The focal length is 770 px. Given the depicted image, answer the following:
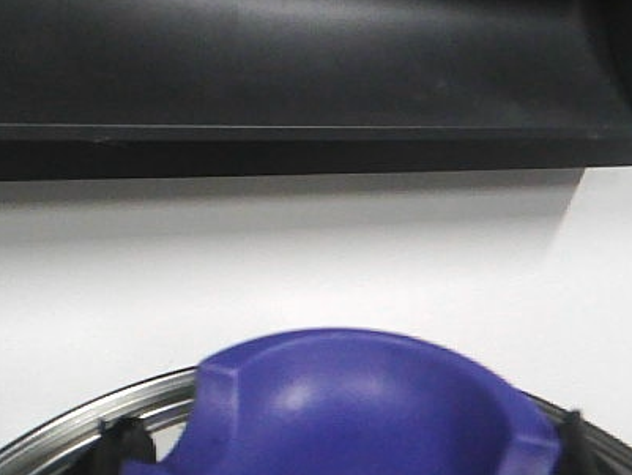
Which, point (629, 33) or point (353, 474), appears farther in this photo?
point (629, 33)

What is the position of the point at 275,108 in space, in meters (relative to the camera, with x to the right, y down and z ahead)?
(-0.018, -0.058, 0.352)

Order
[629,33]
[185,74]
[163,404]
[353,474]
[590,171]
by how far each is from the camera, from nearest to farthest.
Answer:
[353,474], [163,404], [185,74], [629,33], [590,171]

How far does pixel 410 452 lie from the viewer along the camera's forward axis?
112 millimetres

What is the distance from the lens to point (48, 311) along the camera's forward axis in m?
0.386

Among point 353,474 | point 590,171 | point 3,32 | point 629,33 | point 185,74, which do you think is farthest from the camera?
point 590,171

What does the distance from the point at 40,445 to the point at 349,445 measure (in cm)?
8.9

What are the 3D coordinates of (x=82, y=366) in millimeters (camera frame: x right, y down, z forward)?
(-119, 66, 401)

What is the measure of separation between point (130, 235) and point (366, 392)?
0.293m

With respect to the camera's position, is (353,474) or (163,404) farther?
(163,404)

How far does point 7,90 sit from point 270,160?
107 mm

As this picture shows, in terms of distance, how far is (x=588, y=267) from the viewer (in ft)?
1.733

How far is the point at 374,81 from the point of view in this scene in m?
0.378

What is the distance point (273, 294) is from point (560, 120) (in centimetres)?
18.4

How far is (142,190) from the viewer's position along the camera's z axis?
0.391 m

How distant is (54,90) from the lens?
1.036 feet

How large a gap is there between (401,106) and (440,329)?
17.1 centimetres

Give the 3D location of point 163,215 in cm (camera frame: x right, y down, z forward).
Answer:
(-7.8, -1.1, 39.8)

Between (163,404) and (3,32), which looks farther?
(3,32)

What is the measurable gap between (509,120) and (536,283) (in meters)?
0.152

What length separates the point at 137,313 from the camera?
1.331ft

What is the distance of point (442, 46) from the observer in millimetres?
399

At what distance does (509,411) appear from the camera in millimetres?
109
